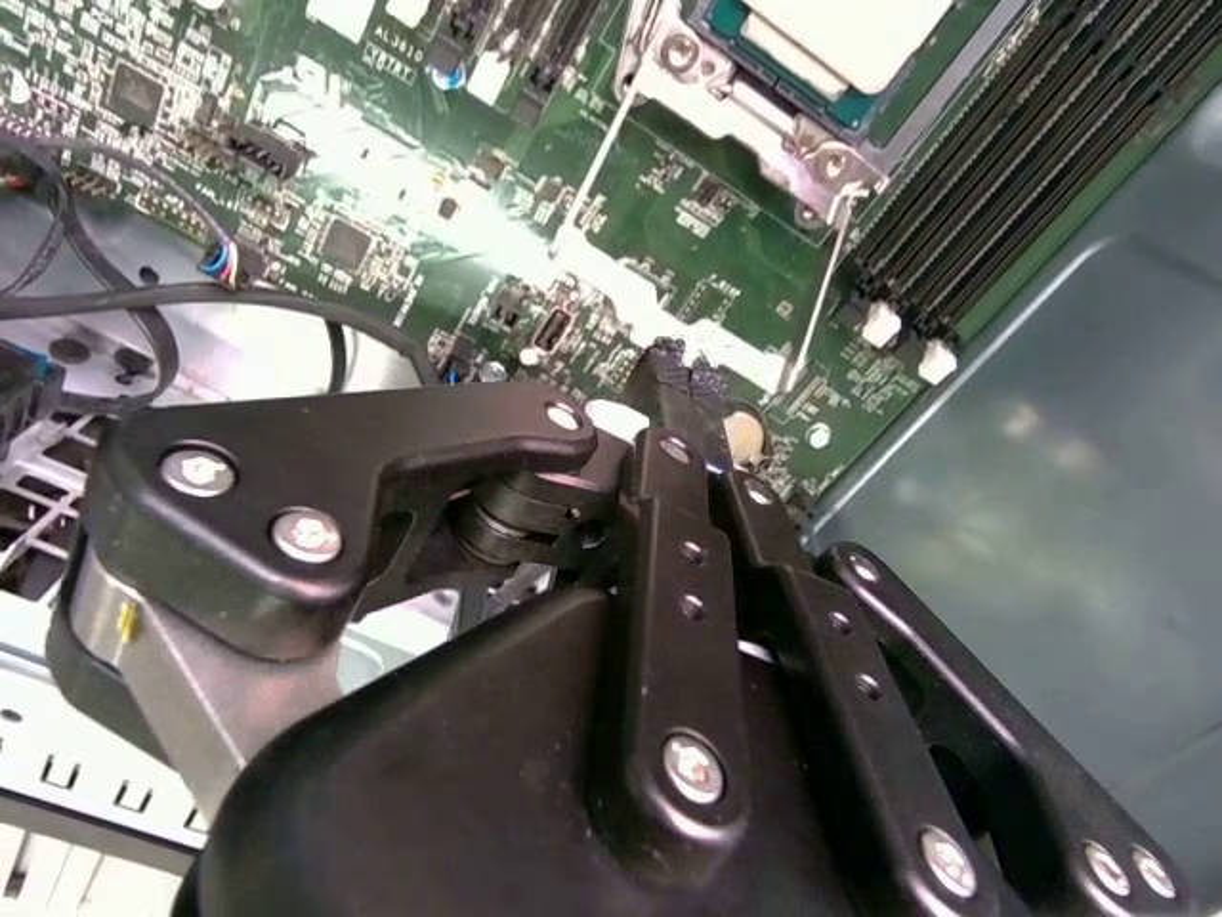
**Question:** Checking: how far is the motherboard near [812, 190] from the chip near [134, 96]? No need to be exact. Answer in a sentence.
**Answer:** The straight-line distance between the motherboard near [812, 190] and the chip near [134, 96] is 169 millimetres.

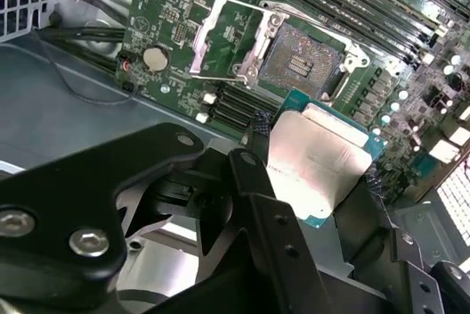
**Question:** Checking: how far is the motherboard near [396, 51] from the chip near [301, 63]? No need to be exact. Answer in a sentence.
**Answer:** The straight-line distance between the motherboard near [396, 51] and the chip near [301, 63] is 80 millimetres.

